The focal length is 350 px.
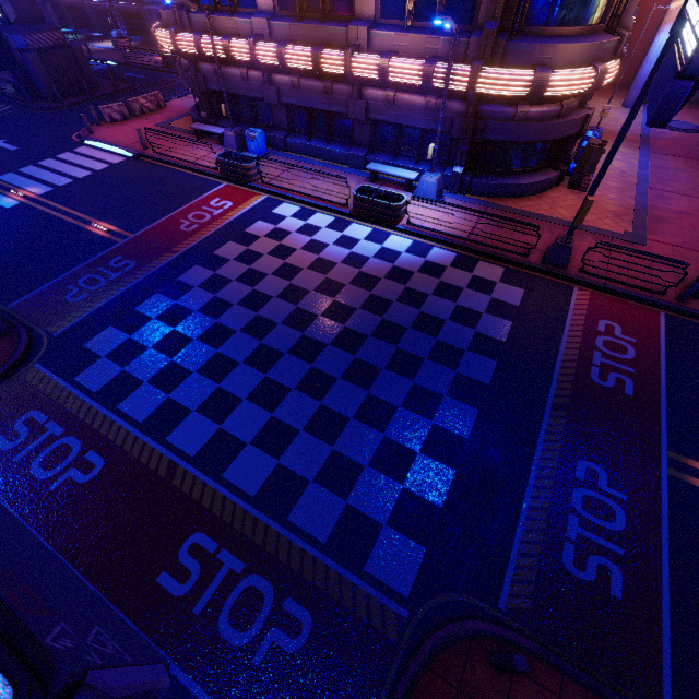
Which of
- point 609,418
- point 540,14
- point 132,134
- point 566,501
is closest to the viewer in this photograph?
point 566,501

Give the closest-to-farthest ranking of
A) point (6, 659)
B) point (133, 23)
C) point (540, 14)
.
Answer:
point (6, 659)
point (540, 14)
point (133, 23)

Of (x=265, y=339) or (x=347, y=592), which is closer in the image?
(x=347, y=592)

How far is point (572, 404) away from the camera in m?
9.11

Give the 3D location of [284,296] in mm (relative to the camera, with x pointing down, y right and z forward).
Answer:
(-1803, -2212, 11898)

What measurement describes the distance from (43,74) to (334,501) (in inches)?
1407

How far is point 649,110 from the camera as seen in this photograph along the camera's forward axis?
20.5 ft

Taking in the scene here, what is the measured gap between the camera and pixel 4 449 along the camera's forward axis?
329 inches

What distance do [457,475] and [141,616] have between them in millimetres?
6676

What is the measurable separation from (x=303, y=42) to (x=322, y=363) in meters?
15.0

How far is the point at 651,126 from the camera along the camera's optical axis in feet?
19.6

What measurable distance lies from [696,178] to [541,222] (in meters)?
9.92

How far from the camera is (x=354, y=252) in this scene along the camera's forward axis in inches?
533

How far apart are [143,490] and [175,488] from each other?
0.69 meters

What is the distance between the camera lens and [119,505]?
7.52 metres

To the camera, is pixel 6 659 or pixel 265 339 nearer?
pixel 6 659

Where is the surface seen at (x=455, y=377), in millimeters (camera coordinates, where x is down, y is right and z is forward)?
(772, 2952, 9688)

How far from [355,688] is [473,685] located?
1882mm

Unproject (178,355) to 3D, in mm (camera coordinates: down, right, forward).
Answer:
(176, -5001, 10227)

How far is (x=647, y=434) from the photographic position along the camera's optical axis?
856 centimetres

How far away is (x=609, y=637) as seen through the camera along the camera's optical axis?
19.9 feet

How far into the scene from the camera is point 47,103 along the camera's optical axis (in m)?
25.5

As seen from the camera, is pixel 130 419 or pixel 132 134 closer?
pixel 130 419
